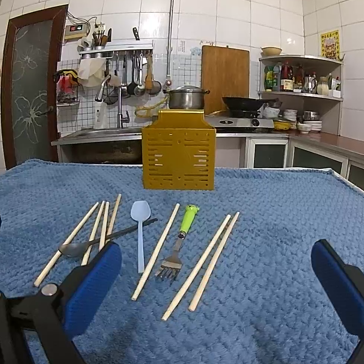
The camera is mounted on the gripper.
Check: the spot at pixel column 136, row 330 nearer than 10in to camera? yes
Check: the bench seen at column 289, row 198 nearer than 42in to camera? yes
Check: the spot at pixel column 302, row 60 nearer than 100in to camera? yes
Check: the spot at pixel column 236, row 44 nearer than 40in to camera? no
